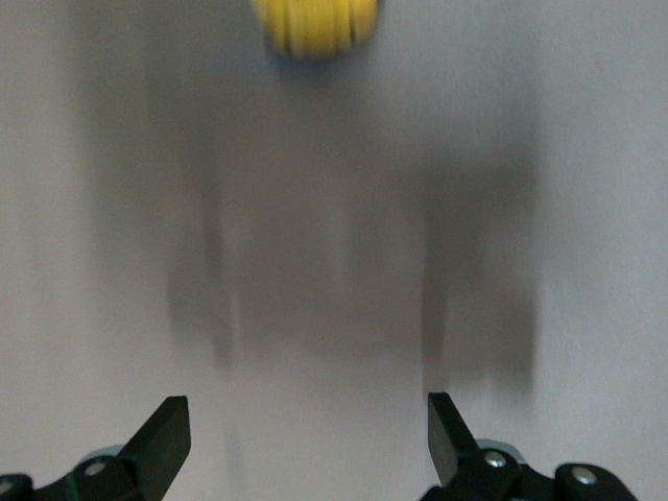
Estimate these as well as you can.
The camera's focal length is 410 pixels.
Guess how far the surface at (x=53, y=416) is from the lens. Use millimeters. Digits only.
217
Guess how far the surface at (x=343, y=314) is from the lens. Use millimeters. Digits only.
167
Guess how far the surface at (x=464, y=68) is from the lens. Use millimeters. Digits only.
142
